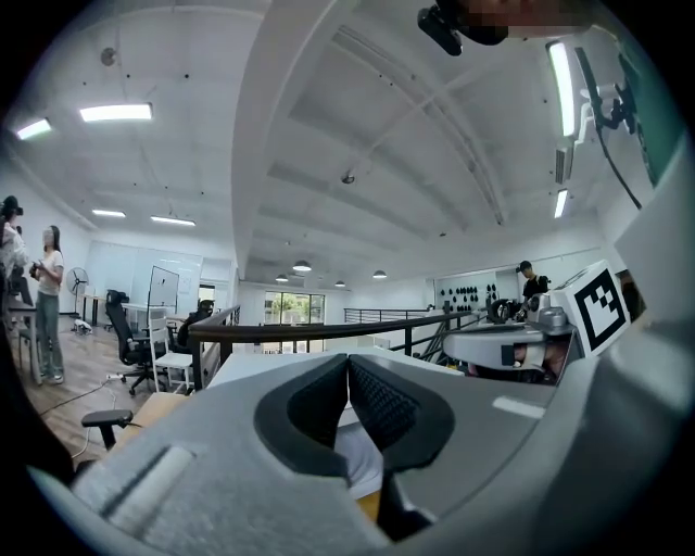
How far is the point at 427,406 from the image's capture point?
0.173ft

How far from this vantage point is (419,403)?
55 mm

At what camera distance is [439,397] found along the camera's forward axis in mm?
56

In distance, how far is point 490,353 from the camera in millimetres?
125

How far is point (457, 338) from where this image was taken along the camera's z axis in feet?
0.52

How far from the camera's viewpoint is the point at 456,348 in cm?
15.7

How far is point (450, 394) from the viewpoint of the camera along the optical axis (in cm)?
5.6
